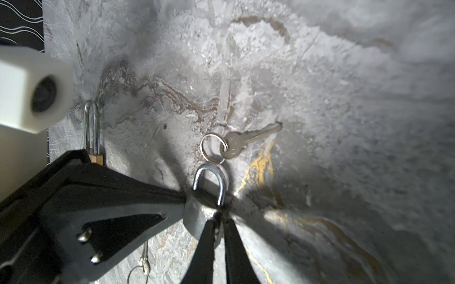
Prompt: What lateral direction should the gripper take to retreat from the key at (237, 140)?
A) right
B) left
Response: B

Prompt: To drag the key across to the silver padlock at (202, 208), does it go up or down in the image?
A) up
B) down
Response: B

